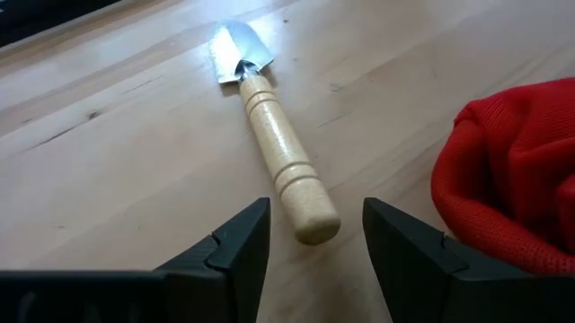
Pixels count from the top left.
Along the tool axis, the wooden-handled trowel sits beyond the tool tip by 11.2 centimeters.
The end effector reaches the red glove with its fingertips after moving 5.1 centimeters to the right, 2.4 centimeters up and 2.1 centimeters back.
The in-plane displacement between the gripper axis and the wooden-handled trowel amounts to 4.4 centimeters to the left and 5.9 centimeters up.
